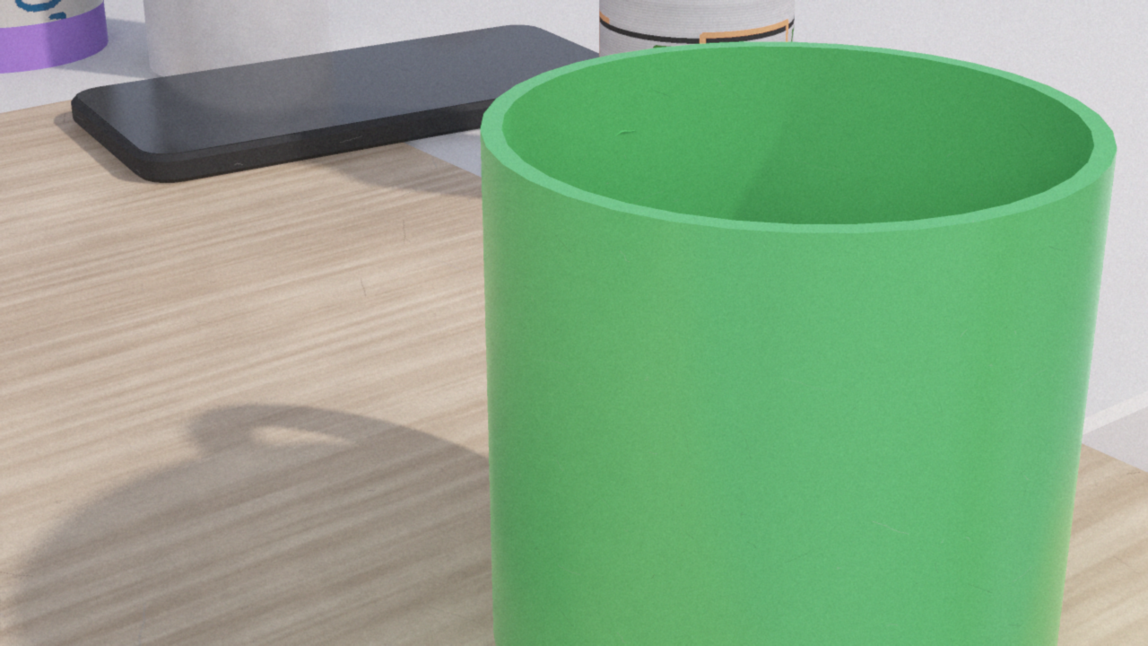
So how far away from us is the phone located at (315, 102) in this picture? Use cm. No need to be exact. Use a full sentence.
The range from the camera to the phone located at (315, 102) is 53 centimetres.

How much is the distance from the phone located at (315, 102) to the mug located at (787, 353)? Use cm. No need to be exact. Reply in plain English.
Straight-line distance, the phone located at (315, 102) to the mug located at (787, 353): 33 centimetres.

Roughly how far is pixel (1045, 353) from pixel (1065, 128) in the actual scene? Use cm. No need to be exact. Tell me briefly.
Going straight from pixel (1045, 353) to pixel (1065, 128) covers 4 centimetres.

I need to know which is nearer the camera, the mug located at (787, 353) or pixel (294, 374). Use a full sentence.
Of pixel (294, 374) and the mug located at (787, 353), the one nearer the lens is the mug located at (787, 353).

